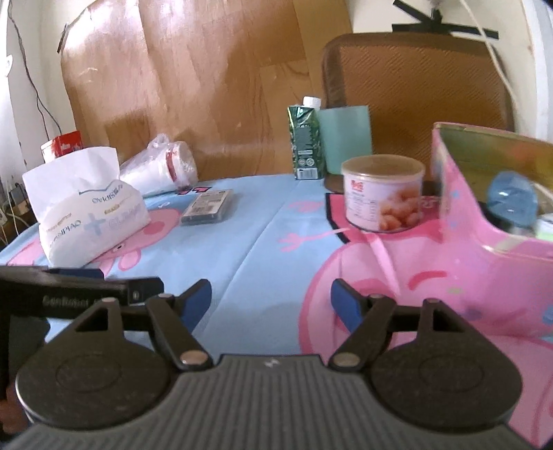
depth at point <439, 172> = 22.9 centimeters
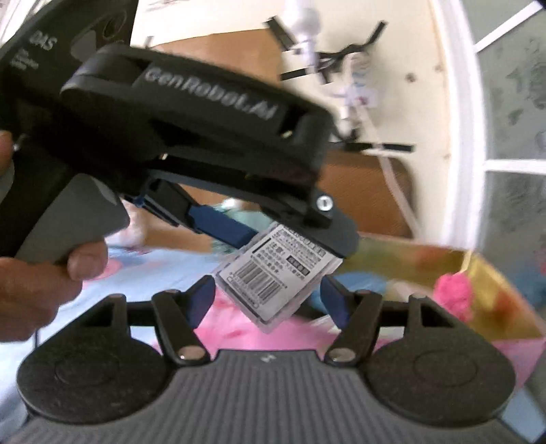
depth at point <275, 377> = 4.9 centimeters
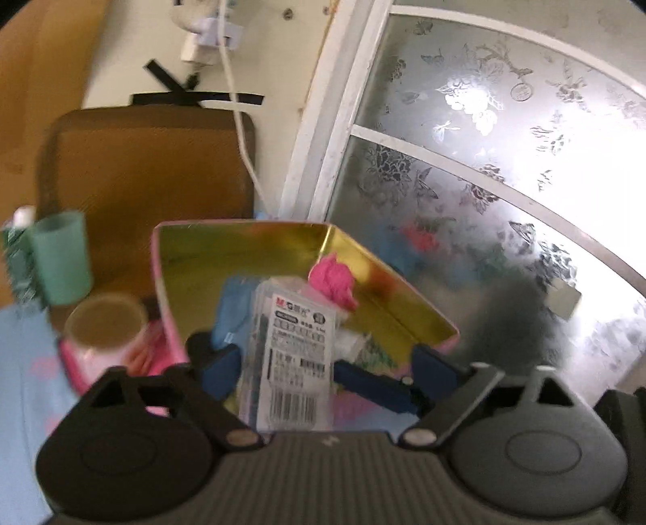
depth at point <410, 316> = 41.2 centimeters
